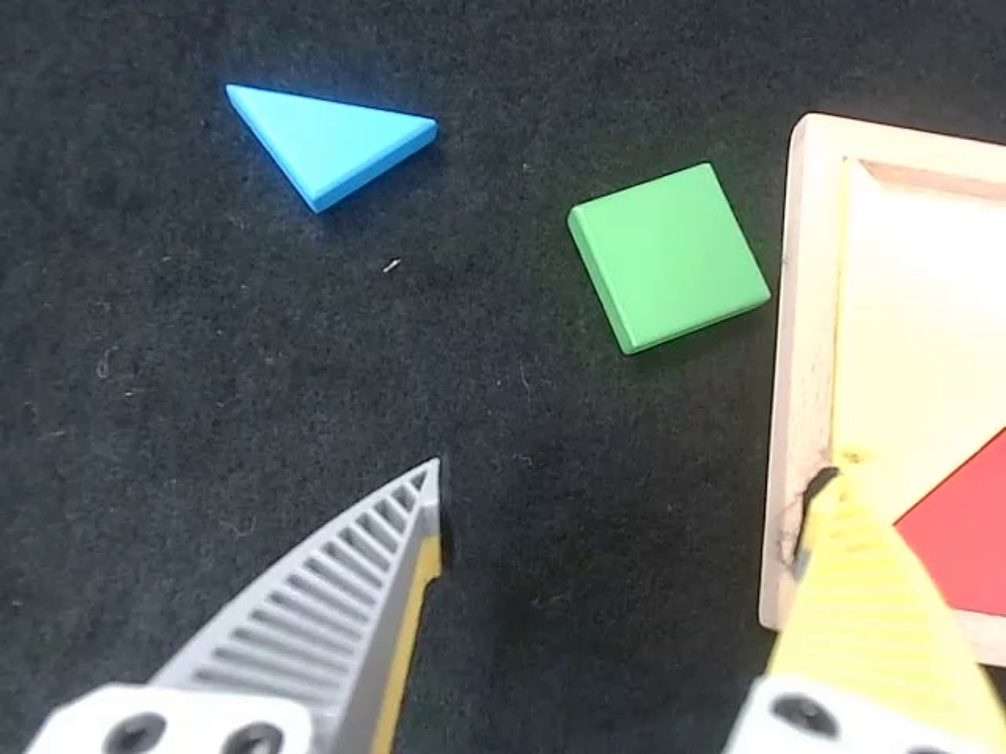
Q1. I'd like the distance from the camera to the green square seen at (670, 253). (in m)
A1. ~0.161 m

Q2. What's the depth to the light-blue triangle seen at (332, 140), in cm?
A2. ~16.2 cm

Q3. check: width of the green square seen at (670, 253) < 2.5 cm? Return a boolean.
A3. false

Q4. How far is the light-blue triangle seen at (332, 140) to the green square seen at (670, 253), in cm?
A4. ~8.0 cm

